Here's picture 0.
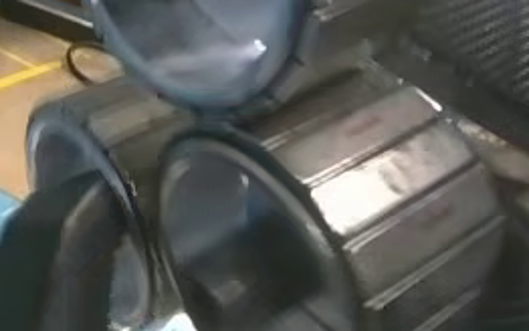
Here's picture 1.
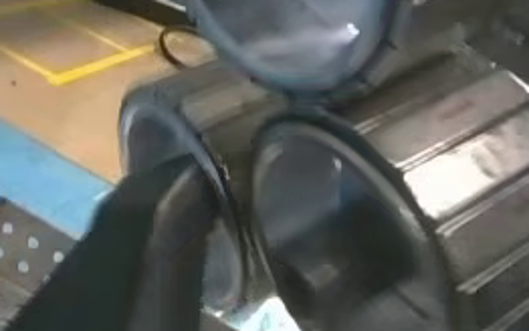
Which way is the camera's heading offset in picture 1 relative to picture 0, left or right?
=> left
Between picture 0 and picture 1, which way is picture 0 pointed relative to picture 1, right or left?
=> right
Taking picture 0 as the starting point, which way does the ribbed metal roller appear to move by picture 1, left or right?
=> right
